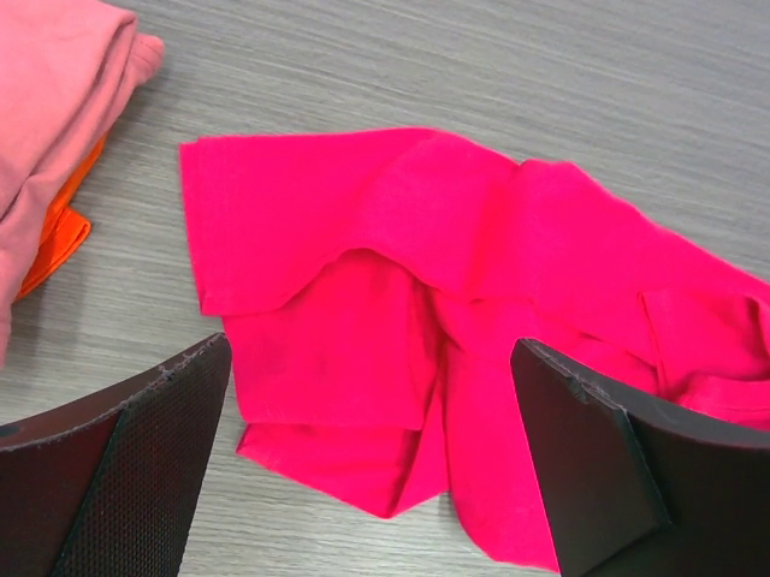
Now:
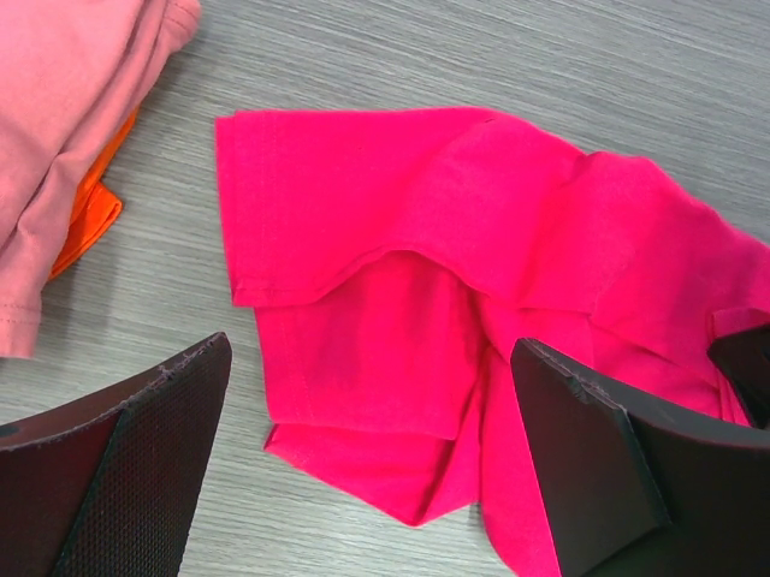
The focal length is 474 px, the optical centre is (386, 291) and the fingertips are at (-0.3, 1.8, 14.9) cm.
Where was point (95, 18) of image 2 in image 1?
[66, 53]
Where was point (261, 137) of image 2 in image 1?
[223, 160]
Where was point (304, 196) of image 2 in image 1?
[266, 211]
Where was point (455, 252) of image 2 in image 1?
[408, 251]
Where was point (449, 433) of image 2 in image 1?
[414, 424]
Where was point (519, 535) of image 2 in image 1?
[491, 522]
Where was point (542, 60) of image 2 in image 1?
[475, 87]
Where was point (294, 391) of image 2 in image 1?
[264, 392]
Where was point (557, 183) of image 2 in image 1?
[495, 188]
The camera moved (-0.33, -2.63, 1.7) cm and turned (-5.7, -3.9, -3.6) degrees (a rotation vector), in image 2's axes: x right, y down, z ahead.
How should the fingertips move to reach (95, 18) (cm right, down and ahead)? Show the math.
Match in image 1: (66, 53)
Lens distortion: small
With the camera's turn undone = (66, 53) rotated by (5.7, 3.9, 3.6) degrees = (111, -17)
Shift in y = -17 - 18 = -35 px
Pixels from centre = -17 - 291 = -308 px
Depth = (focal length · move down - pixels from centre · move ahead) / shift = (474 · (-2.63) - (-308) · 1.7) / (-35) = (-1246.62 - (-523.6)) / (-35) = -723.02 / (-35) = 20.7 cm
Right of the camera ≈ -12.9 cm
Down from the camera ≈ -12.1 cm
From the fingertips = (right, down, depth) - fingertips = (-12.9, -12.1, 20.7) - (-0.3, 1.8, 14.9) = (-12.6, -13.9, 5.8) cm
Between the fingers? no
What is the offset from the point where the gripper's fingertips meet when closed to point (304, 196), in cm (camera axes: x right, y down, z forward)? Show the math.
Match in image 1: (266, 211)
Lens distortion: small
With the camera's turn undone = (266, 211) rotated by (5.7, 3.9, 3.6) degrees = (304, 157)
Shift in y = 157 - 196 = -39 px
Pixels from centre = 157 - 291 = -134 px
Depth = (focal length · move down - pixels from centre · move ahead) / shift = (474 · (-2.63) - (-134) · 1.7) / (-39) = (-1246.62 - (-227.8)) / (-39) = -1018.82 / (-39) = 26.1 cm
Right of the camera = (x - centre x) · depth / focal length = (304 - 386) · 26.1 / 474 = -4.5 cm
Down from the camera = (y - centre y) · depth / focal length = (196 - 291) · 26.1 / 474 = -5.2 cm
From the fingertips = (right, down, depth) - fingertips = (-4.5, -5.2, 26.1) - (-0.3, 1.8, 14.9) = (-4.2, -7.0, 11.2) cm
Between the fingers? no
